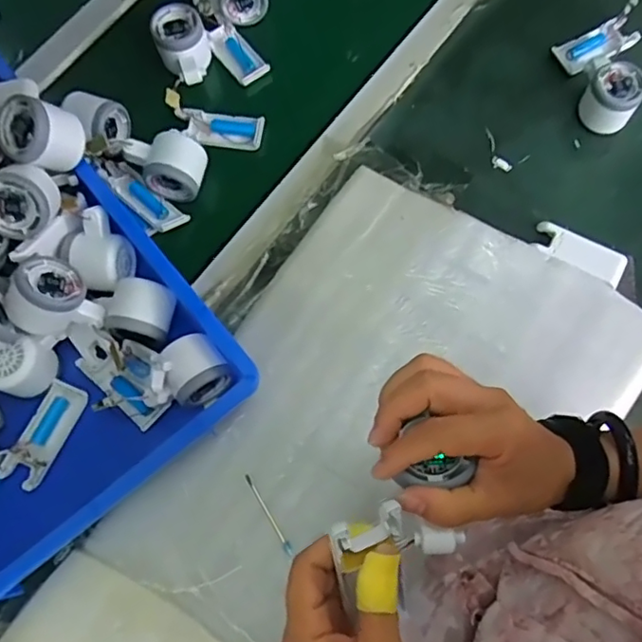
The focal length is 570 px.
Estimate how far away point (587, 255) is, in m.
0.617
